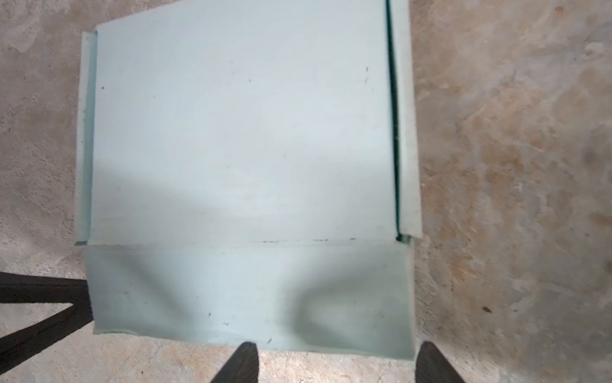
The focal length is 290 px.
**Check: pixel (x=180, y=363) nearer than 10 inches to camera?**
yes

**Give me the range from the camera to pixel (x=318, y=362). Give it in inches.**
approximately 5.6 inches

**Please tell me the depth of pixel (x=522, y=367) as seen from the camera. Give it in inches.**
approximately 4.4 inches

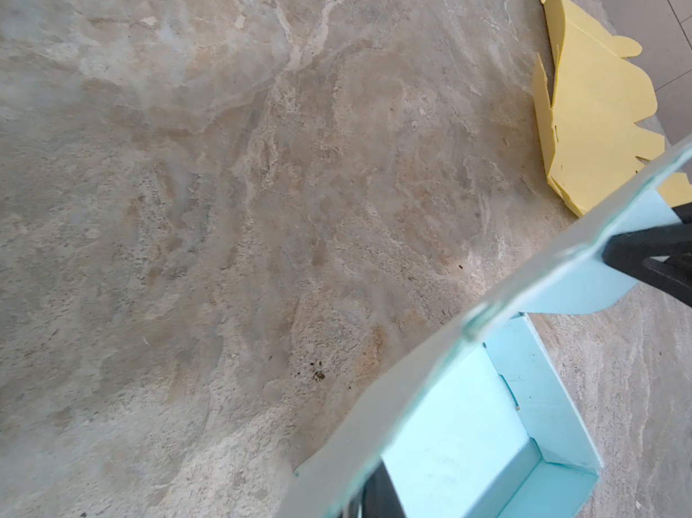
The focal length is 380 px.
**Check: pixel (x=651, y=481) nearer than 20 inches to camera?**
yes

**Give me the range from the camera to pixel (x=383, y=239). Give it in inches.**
approximately 10.1 inches

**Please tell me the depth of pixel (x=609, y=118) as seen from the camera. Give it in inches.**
approximately 17.2 inches

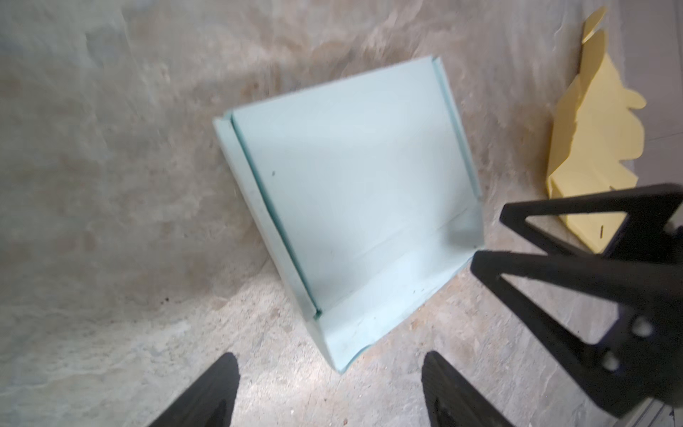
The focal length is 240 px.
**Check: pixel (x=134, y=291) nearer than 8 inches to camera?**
yes

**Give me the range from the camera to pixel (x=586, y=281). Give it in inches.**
approximately 4.0 inches

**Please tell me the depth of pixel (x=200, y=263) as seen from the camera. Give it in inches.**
approximately 5.5 inches

